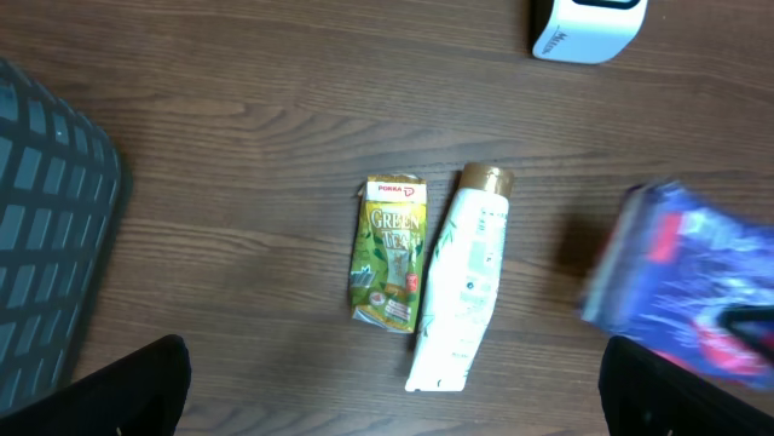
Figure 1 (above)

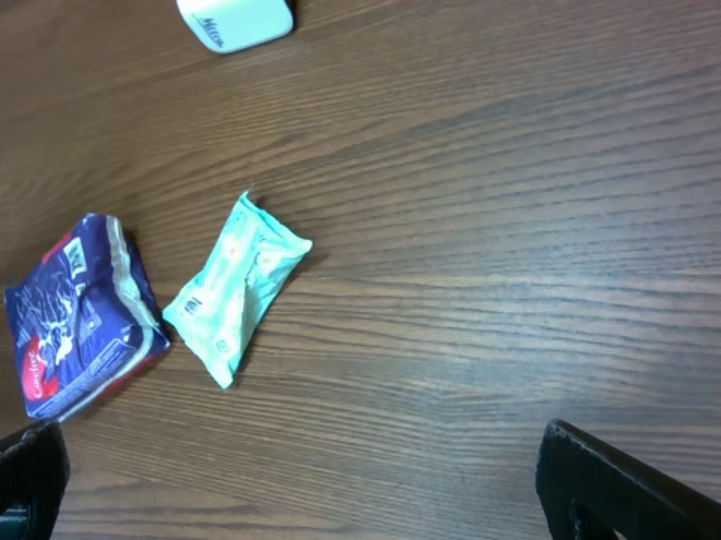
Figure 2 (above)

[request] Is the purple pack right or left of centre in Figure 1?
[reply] Right.
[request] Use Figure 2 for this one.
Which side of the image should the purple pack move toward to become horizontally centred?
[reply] Right.
